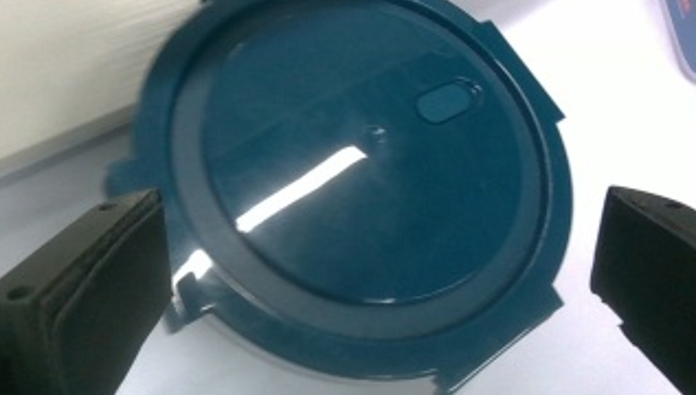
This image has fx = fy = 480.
Operator: distance point (578, 167) and point (547, 115)
(Unit: millimeters)
Robot: about 104 millimetres
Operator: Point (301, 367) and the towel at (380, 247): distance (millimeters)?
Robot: I can't tell, because I don't see any towel.
Operator: Depth estimate for the teal lid at (352, 178), please. (Unit: millimeters)
Robot: about 148 millimetres
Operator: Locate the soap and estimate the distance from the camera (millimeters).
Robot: No soap in view, so I can't say.
